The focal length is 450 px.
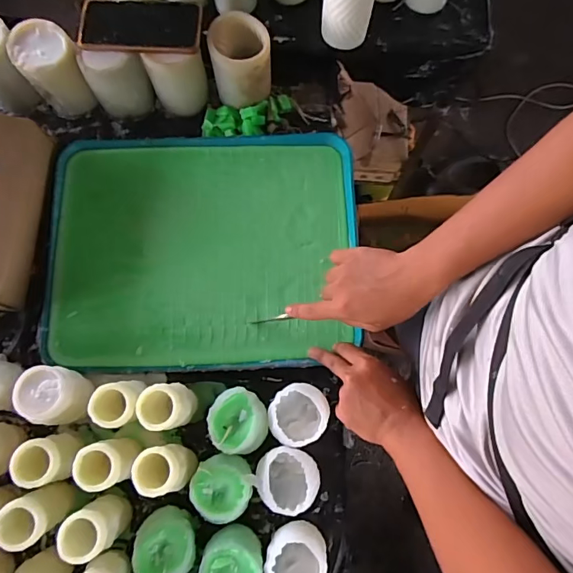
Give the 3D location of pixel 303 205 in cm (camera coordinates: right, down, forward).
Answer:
(2.6, -11.9, 65.9)

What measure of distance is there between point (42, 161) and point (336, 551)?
0.661m

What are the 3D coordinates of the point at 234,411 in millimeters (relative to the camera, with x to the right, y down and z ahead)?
(-63, 152, 547)

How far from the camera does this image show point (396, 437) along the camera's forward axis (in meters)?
0.486

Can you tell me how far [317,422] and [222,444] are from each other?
0.119 m

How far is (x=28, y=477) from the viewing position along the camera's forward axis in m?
0.494

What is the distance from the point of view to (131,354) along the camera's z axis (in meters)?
0.610

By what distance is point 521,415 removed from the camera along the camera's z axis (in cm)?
32.0

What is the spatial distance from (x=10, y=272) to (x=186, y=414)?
12.08 inches

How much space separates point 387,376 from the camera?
1.707ft

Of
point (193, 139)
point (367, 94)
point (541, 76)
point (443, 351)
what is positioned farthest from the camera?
point (541, 76)

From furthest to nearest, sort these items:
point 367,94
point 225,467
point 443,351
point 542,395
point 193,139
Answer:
point 367,94
point 193,139
point 225,467
point 443,351
point 542,395

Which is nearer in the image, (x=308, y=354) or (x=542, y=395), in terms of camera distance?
(x=542, y=395)

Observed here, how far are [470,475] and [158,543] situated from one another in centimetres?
35.6

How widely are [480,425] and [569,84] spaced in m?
1.507

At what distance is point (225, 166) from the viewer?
669 mm

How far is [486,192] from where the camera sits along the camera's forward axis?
1.370ft

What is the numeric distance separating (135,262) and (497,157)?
3.823ft

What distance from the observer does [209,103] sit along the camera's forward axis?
2.287 ft

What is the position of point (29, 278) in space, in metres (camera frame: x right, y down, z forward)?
(-0.363, -0.011, 0.635)

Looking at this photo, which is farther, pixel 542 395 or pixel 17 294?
pixel 17 294

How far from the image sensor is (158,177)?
0.669 meters

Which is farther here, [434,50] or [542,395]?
[434,50]
